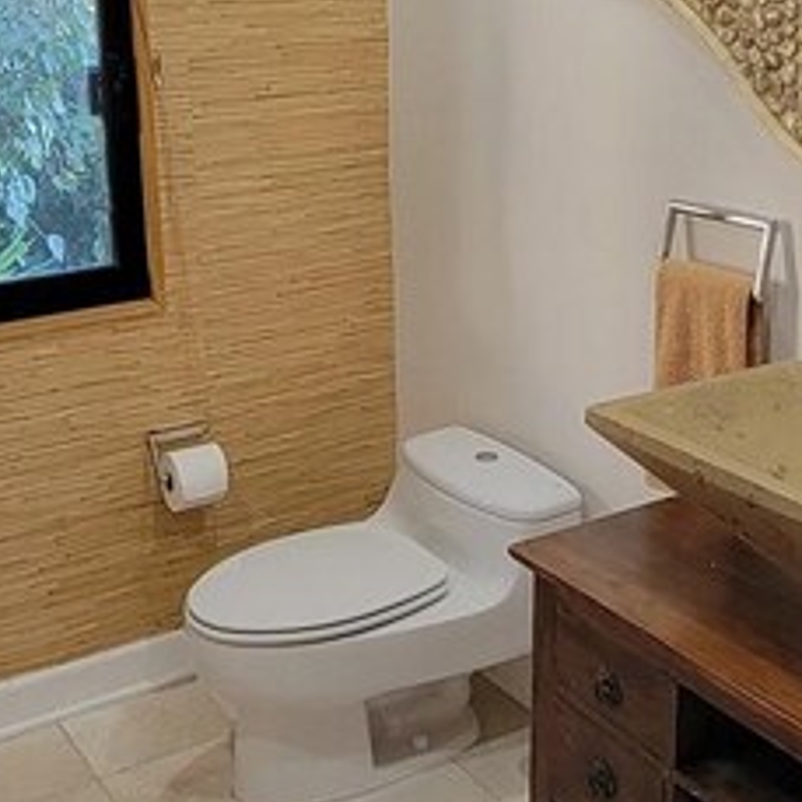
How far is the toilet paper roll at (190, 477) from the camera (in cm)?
271.1
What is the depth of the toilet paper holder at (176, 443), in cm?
277.5
